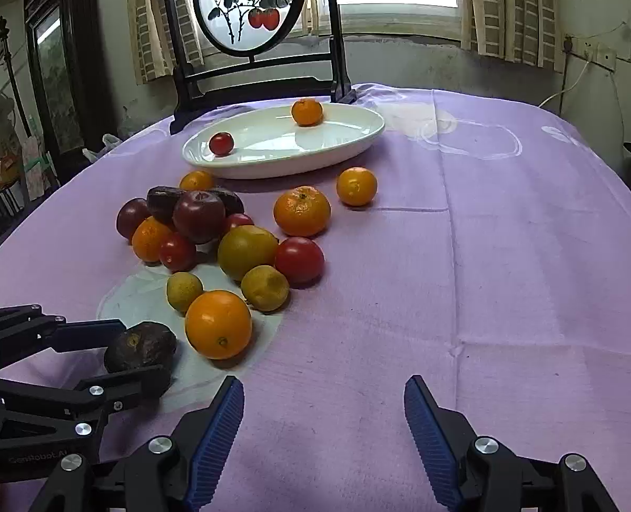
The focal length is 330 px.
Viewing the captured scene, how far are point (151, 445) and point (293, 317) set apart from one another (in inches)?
5.01

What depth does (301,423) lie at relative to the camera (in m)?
0.136

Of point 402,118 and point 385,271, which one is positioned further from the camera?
point 402,118

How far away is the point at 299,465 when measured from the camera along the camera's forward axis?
12.0 cm

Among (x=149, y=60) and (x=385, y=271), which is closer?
(x=385, y=271)

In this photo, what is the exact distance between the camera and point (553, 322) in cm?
15.5

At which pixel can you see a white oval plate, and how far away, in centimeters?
(350, 143), 30.6 centimeters

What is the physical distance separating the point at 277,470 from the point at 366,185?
0.719 feet

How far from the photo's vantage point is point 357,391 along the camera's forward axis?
0.480 feet

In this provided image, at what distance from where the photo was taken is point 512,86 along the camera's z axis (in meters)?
0.866

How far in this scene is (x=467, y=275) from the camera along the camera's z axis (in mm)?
198

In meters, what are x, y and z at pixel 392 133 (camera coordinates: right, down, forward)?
(0.101, -0.167, 0.408)

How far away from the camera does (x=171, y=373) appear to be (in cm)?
16.4

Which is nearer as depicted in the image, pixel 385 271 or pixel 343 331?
pixel 343 331

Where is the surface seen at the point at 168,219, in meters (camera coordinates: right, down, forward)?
(-0.118, -0.032, 0.241)

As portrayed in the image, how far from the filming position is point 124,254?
0.272 m

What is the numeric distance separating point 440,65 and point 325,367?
1.152 m

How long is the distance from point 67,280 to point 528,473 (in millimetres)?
367
